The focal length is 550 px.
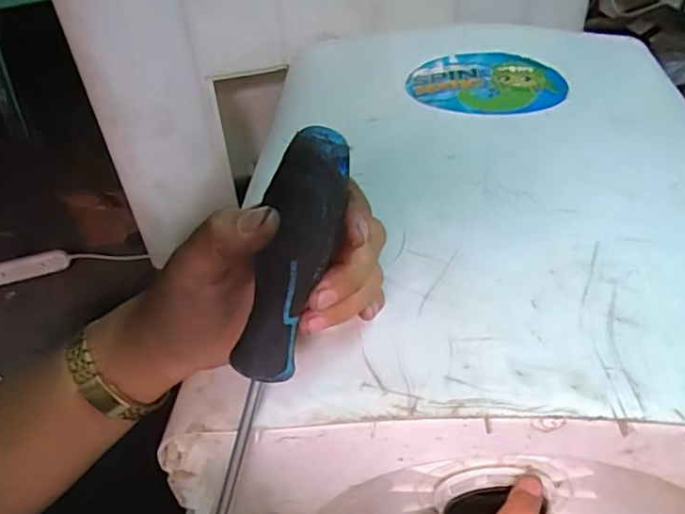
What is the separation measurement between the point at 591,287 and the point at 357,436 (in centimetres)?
14.9

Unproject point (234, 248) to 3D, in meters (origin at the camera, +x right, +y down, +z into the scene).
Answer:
(-0.042, -0.004, 0.218)

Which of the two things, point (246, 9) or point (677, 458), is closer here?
point (677, 458)

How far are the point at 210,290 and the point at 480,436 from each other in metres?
0.152

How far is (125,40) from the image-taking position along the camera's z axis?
66.2 centimetres

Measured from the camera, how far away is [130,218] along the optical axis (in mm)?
1243

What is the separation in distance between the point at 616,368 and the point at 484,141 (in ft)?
0.704

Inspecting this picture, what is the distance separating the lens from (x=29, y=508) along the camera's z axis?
302 millimetres

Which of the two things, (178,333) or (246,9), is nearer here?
(178,333)

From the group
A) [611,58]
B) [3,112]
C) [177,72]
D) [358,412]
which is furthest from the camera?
[3,112]

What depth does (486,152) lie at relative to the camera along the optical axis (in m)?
0.404

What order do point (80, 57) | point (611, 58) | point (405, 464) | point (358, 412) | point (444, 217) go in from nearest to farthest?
1. point (358, 412)
2. point (405, 464)
3. point (444, 217)
4. point (611, 58)
5. point (80, 57)

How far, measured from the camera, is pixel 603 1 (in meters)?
1.020

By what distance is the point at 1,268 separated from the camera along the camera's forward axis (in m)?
1.185

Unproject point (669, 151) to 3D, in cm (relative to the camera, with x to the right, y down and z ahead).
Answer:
(25.9, -8.4, 42.6)

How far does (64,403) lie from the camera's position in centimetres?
28.7

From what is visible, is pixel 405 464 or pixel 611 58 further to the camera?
pixel 611 58

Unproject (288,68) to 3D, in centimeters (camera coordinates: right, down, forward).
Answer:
(-6.9, -24.3, 71.0)

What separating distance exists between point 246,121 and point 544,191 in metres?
0.549

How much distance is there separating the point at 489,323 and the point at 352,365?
0.239ft

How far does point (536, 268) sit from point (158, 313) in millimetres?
200

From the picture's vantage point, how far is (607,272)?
0.302 metres

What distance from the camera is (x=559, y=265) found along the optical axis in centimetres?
30.7
